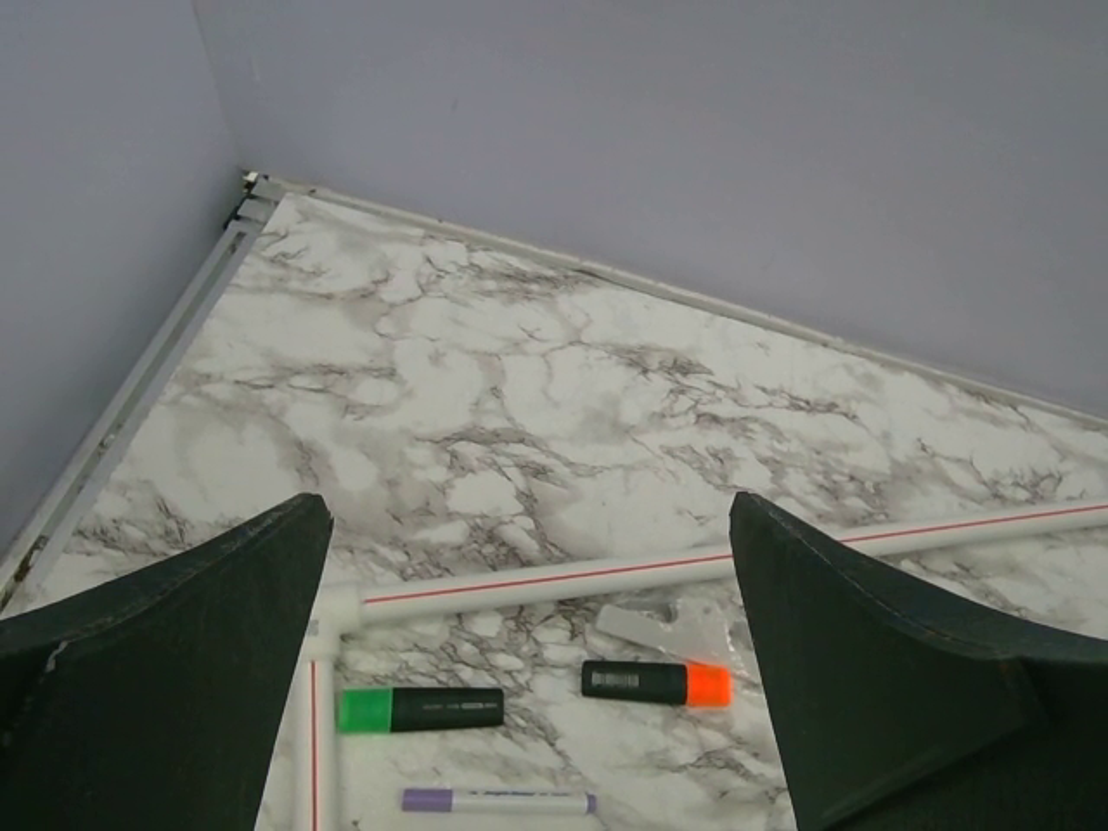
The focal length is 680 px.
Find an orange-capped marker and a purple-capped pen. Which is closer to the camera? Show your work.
Orange-capped marker: at (695, 684), depth ≈ 47.1 cm
Purple-capped pen: at (440, 800), depth ≈ 41.8 cm
Comparison: 41.8 < 47.1
Answer: purple-capped pen
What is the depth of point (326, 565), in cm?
48.3
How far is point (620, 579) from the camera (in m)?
0.487
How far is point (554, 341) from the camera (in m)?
0.614
